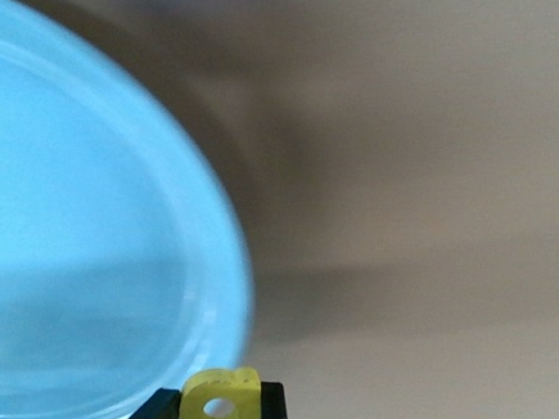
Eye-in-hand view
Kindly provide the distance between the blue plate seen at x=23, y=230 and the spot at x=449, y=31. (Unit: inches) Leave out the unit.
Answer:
5.8
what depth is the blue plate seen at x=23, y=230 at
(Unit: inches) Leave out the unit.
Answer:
6.3
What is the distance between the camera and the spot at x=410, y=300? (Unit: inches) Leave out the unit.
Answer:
7.8
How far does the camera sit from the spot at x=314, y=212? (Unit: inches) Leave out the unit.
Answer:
6.9
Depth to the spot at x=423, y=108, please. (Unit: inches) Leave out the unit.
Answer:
6.4
